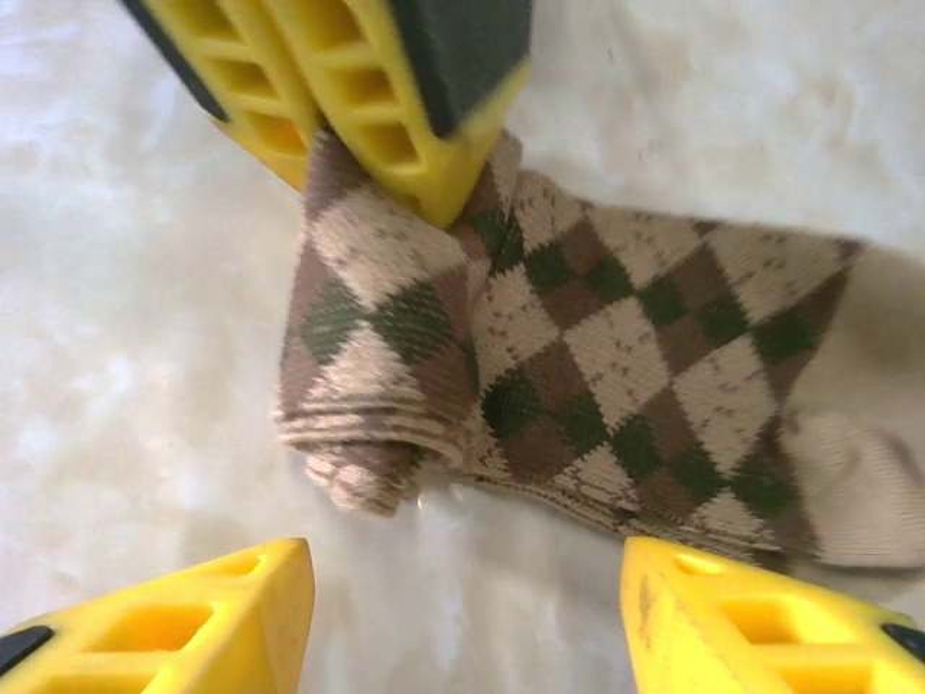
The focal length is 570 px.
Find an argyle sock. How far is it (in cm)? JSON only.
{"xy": [601, 362], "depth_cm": 13.2}
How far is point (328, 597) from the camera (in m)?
0.120
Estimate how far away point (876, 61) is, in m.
0.191
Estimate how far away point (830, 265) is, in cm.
14.5
